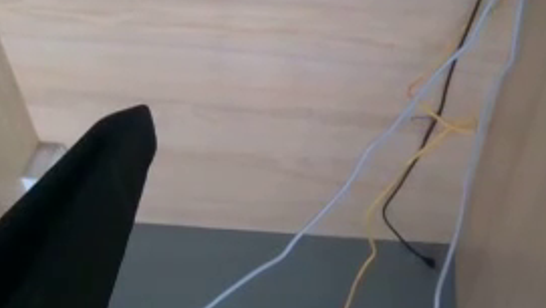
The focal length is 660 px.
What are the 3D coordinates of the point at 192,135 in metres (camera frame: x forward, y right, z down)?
(1.139, -0.126, -0.028)

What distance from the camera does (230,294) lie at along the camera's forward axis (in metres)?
1.21

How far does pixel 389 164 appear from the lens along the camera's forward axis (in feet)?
3.64

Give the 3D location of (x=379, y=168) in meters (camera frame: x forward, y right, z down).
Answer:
(1.121, 0.185, 0.026)

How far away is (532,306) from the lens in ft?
2.32

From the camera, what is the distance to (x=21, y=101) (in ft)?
3.68

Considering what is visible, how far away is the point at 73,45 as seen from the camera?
1.04 m

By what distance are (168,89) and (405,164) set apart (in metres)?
0.40

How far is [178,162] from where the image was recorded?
1.19 meters

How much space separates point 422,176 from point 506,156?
24.3 cm

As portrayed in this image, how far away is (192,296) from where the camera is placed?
1220mm

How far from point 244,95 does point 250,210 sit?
282 millimetres

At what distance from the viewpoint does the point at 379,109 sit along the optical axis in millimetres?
1028

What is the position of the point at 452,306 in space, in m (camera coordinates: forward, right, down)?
(1.153, 0.320, 0.273)

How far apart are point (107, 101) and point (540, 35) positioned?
687mm

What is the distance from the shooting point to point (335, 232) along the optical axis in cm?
126.3
